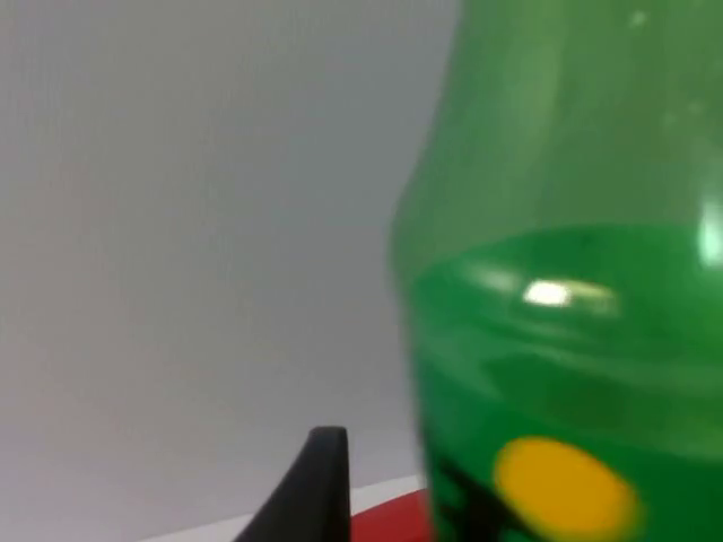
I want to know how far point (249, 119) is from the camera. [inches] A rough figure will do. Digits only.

9

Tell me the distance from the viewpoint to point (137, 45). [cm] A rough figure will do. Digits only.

22

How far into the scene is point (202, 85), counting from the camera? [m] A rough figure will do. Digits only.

0.23

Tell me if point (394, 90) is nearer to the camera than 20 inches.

Yes.

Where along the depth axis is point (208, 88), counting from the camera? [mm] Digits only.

233

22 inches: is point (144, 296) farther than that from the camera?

No.

